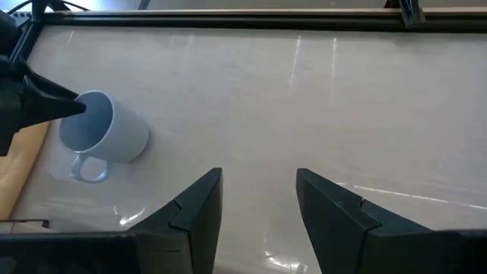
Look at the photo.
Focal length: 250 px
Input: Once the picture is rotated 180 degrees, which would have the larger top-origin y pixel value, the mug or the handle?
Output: The mug
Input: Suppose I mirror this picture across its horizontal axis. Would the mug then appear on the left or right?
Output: Left
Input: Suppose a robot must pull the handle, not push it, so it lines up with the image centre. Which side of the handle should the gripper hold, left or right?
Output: Right
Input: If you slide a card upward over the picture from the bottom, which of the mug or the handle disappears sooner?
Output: The handle
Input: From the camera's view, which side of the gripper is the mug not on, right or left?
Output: Right
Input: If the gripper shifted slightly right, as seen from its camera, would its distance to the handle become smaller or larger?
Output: Larger
